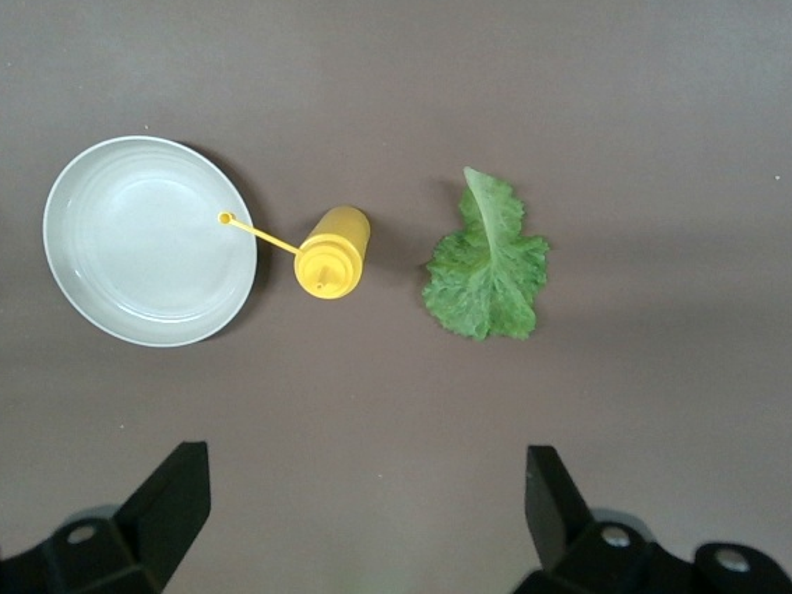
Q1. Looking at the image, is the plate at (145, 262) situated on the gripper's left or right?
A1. Left

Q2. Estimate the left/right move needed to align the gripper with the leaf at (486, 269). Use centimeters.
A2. 8.5 centimeters to the right

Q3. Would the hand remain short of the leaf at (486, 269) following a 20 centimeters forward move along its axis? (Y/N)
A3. Y

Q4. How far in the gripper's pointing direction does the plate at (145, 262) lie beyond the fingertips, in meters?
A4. 0.361 meters

